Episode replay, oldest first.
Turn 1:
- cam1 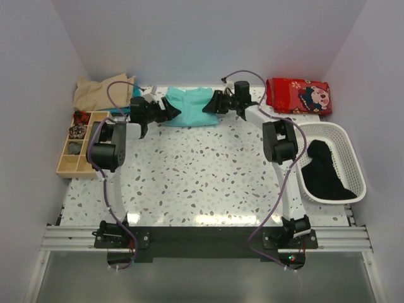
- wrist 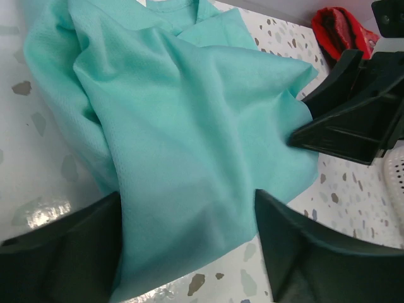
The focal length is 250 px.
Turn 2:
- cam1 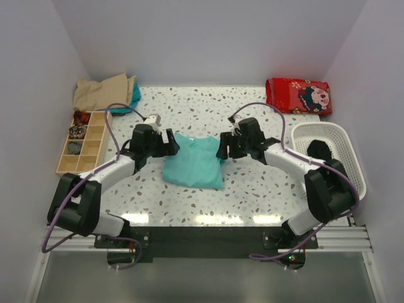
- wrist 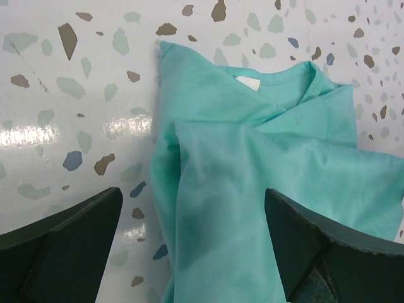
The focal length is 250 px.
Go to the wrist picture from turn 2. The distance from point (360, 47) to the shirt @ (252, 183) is 0.250 m.
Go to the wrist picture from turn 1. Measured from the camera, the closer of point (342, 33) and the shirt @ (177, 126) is the shirt @ (177, 126).
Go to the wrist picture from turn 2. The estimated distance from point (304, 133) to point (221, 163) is 0.108 m.
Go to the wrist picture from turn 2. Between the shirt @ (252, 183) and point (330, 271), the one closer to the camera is point (330, 271).
